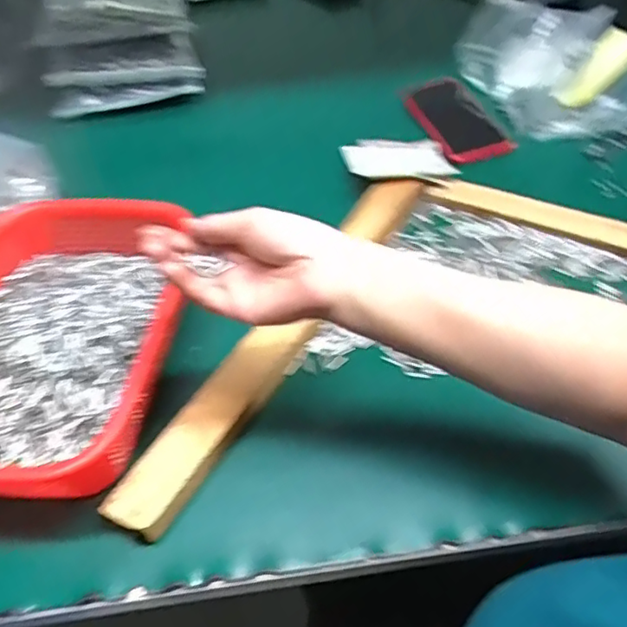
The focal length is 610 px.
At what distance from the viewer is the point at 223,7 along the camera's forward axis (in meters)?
1.03

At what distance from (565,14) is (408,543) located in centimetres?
62.7

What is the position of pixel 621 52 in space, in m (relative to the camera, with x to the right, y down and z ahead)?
(0.363, -0.308, 0.713)

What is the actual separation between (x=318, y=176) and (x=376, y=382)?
50.8 centimetres

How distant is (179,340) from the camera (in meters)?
0.55

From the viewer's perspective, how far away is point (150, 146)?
39.81 inches

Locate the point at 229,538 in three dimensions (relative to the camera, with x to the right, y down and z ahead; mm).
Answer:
(-60, 159, 428)

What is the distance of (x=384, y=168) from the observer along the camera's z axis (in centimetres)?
66.8

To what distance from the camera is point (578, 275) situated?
578 mm

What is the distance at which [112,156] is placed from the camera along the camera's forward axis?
1.01 m

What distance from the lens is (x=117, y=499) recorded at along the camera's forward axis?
0.44 m

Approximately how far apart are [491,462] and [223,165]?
27.80 inches

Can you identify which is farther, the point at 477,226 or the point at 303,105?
the point at 303,105

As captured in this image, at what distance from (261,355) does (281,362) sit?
18 millimetres

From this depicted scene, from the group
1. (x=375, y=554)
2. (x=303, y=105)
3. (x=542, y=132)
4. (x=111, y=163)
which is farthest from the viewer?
(x=111, y=163)

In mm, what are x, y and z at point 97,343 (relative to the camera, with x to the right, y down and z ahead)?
(-179, 25, 501)

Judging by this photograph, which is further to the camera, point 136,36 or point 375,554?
point 136,36

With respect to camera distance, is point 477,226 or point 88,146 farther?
point 88,146

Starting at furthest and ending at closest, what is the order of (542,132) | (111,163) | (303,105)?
(111,163)
(303,105)
(542,132)

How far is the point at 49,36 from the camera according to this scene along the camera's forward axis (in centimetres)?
77.7

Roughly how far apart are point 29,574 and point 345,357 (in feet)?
0.96

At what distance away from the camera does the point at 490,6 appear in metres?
0.78

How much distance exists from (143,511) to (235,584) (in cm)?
8.3
